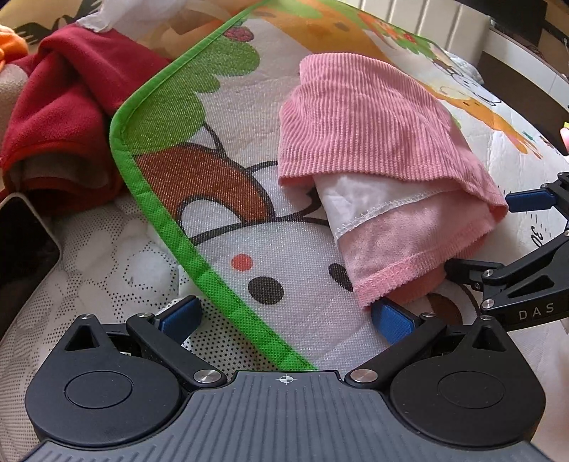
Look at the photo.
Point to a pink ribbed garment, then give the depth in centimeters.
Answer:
(376, 141), 15.0 centimeters
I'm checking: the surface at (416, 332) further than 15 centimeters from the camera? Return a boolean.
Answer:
False
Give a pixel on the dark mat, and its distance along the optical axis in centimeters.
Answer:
This photo doesn't show any dark mat.
